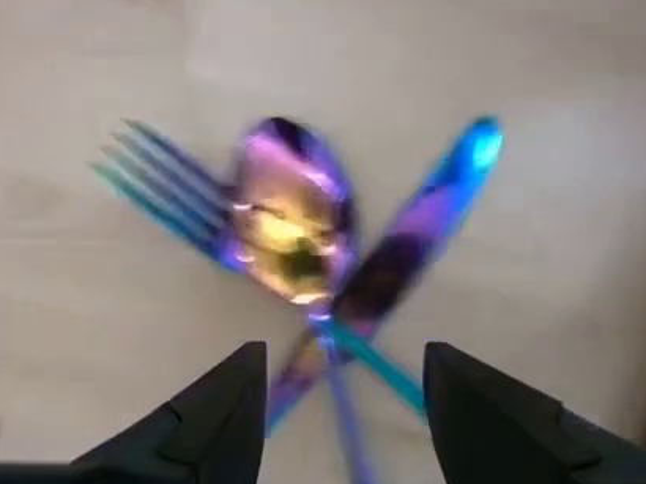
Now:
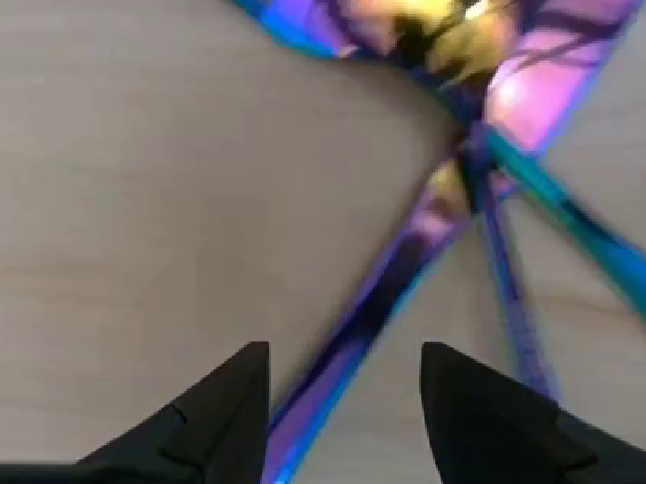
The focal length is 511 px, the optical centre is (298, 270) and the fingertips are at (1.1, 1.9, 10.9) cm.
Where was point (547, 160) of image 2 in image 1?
[373, 344]
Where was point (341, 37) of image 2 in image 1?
[248, 264]
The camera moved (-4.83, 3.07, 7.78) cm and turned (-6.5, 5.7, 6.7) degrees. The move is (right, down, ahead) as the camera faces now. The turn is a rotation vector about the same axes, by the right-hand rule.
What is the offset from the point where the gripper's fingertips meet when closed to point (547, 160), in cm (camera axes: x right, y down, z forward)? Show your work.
Match in image 1: (373, 344)
Lens distortion: small
Without the rotation = (373, 344) rotated by (6.5, -5.7, -6.7) degrees = (326, 279)
Shift in x = 326 - 547 = -221 px
Pixels from centre = 326 - 298 = 28 px
Depth = (focal length * move right - pixels from centre * move ahead) / shift = (511 * (-4.83) - 28 * 7.78) / (-221) = (-2468.13 - 217.84) / (-221) = -2685.97 / (-221) = 12.2 cm
Right of the camera = (x - centre x) * depth / focal length = (547 - 298) * 12.2 / 511 = 5.9 cm
Down from the camera = (y - centre y) * depth / focal length = (160 - 270) * 12.2 / 511 = -2.6 cm
Offset = (right, down, depth) - fingertips = (5.9, -2.6, 12.2) - (1.1, 1.9, 10.9) = (4.8, -4.5, 1.3) cm
Between the fingers? no
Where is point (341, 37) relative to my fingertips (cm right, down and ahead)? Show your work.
Match in image 1: (248, 264)
Lens distortion: small
Without the rotation = (248, 264) rotated by (6.5, -5.7, -6.7) degrees = (192, 214)
Shift in y = 214 - 37 = 177 px
Pixels from centre = 214 - 270 = -56 px
Depth = (focal length * move down - pixels from centre * move ahead) / shift = (511 * 3.07 - (-56) * 7.78) / 177 = (1568.77 - (-435.68)) / 177 = 2004.45 / 177 = 11.3 cm
Right of the camera = (x - centre x) * depth / focal length = (341 - 298) * 11.3 / 511 = 1.0 cm
Down from the camera = (y - centre y) * depth / focal length = (37 - 270) * 11.3 / 511 = -5.2 cm
Offset = (right, down, depth) - fingertips = (1.0, -5.2, 11.3) - (1.1, 1.9, 10.9) = (-0.1, -7.1, 0.4) cm
Between the fingers? no
